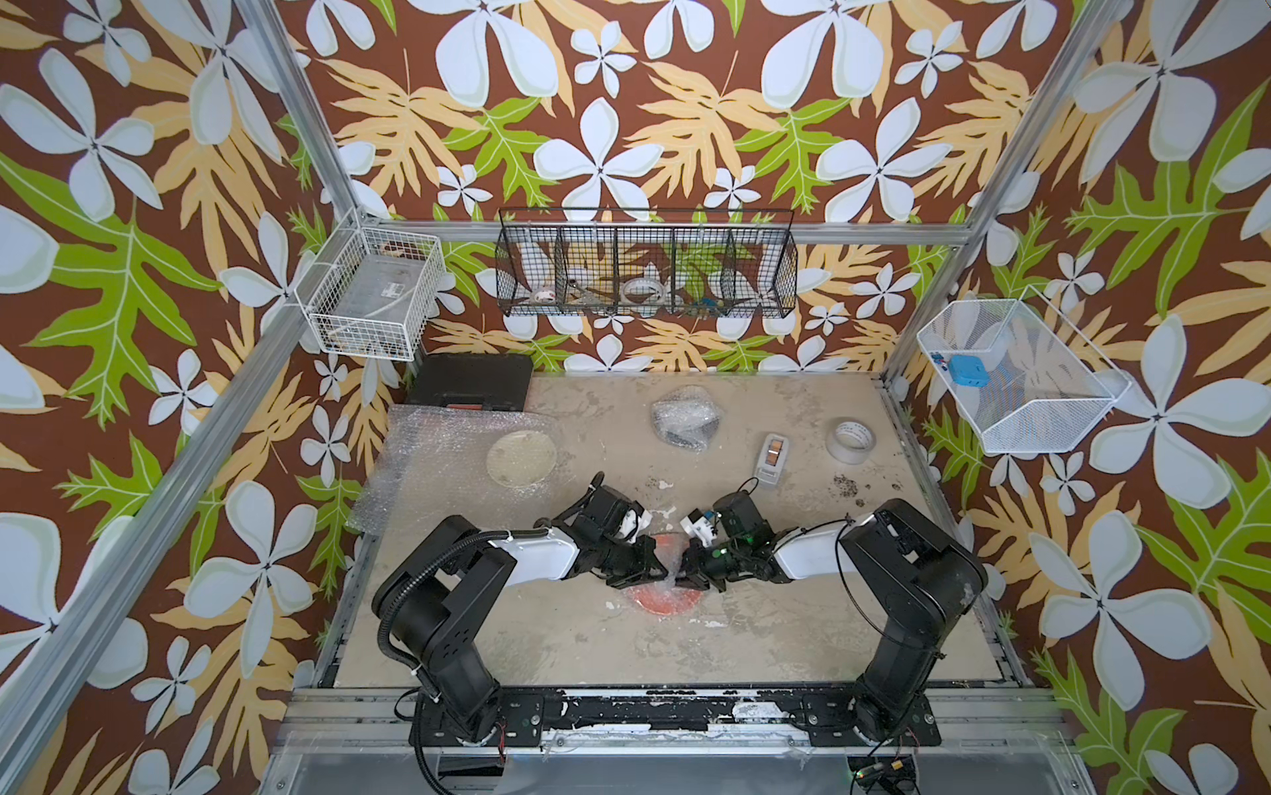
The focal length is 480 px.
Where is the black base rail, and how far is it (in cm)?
(628, 716), 76.5 cm
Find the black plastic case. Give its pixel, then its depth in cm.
(484, 381), 121.0 cm
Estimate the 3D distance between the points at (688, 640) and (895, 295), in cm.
86.0
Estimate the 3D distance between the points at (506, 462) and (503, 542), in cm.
52.1
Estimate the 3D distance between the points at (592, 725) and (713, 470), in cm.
53.9
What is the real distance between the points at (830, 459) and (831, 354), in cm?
29.7
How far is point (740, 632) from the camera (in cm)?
84.7
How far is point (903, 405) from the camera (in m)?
1.230
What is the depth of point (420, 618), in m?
0.465
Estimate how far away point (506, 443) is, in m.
1.073
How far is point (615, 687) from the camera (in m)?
0.802
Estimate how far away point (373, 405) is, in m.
1.035
